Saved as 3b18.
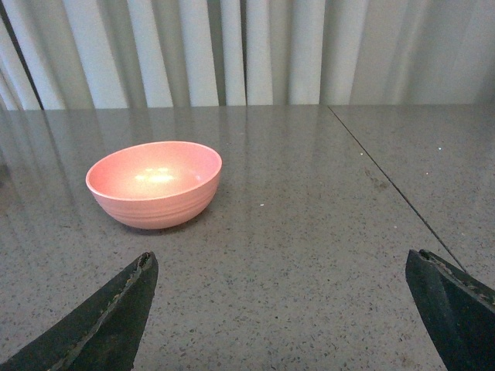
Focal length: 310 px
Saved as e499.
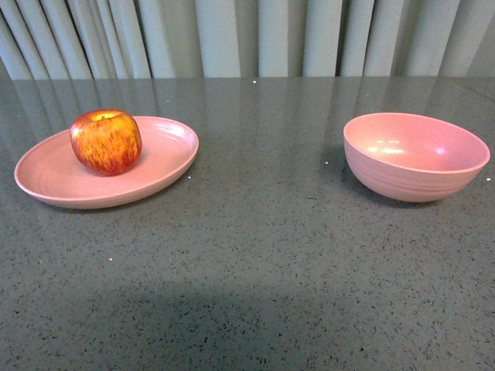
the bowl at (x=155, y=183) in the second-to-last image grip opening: 119mm.
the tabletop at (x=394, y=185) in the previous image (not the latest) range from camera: 394mm.
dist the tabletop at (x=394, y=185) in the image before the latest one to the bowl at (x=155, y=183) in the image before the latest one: 304mm.
